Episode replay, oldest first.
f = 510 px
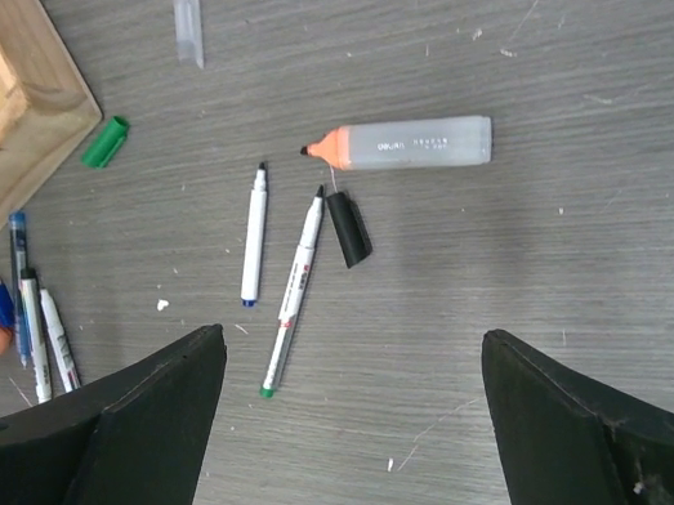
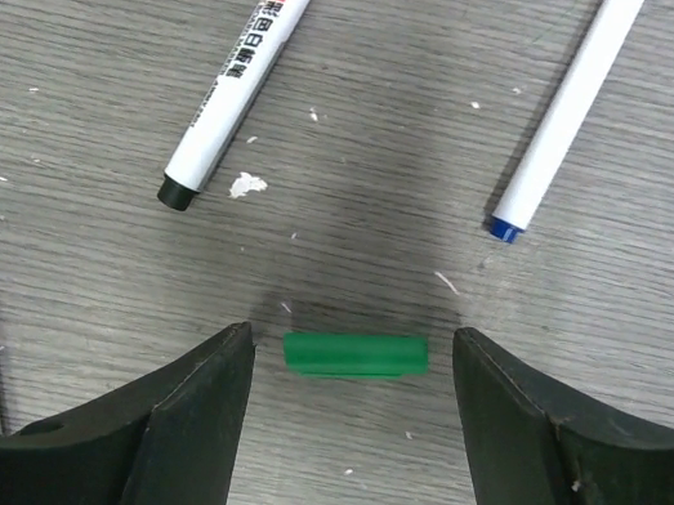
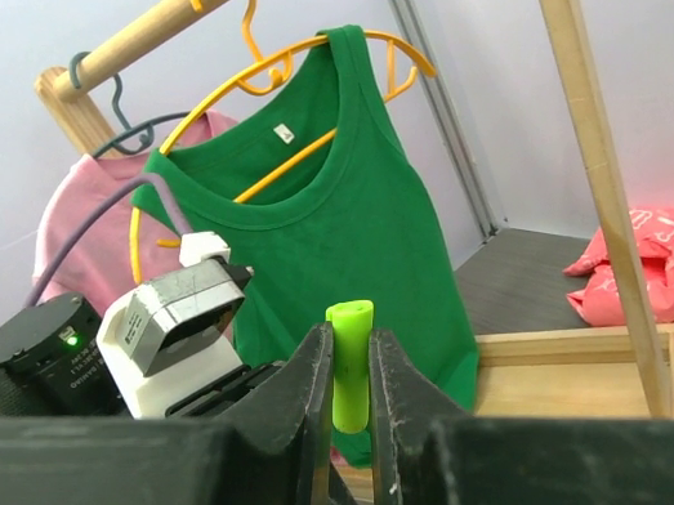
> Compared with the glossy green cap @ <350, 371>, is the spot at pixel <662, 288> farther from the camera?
Yes
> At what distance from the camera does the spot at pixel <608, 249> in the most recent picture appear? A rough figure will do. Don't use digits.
Thirty-nine centimetres
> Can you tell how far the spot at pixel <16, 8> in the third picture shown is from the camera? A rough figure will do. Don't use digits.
Sixty-two centimetres
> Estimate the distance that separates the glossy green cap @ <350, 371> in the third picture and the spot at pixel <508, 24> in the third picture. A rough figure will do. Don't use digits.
Seventy-six centimetres
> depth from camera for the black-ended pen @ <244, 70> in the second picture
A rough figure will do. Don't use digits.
Thirteen centimetres
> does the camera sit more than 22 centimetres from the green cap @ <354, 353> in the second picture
No
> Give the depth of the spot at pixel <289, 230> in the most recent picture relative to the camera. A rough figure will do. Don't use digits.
Forty-eight centimetres
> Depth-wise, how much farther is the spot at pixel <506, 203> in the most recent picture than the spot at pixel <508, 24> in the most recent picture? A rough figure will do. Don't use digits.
Twenty-three centimetres
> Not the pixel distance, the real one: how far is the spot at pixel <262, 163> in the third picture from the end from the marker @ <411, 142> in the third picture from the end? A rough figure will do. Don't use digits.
Nine centimetres
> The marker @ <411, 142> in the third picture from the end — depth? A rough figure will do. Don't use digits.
Twenty-six centimetres
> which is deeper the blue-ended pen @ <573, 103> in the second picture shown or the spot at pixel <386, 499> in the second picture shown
The spot at pixel <386, 499> in the second picture shown
